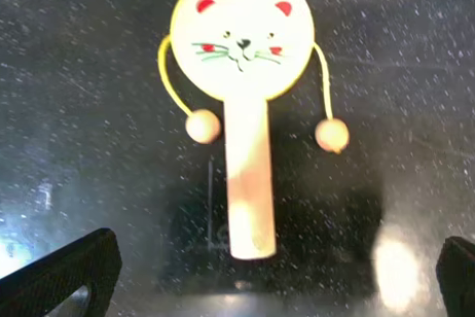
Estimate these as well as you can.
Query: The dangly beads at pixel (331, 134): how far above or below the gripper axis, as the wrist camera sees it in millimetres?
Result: up by 17
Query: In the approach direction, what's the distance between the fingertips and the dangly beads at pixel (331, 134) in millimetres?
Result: 33
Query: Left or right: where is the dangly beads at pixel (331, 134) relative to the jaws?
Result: right
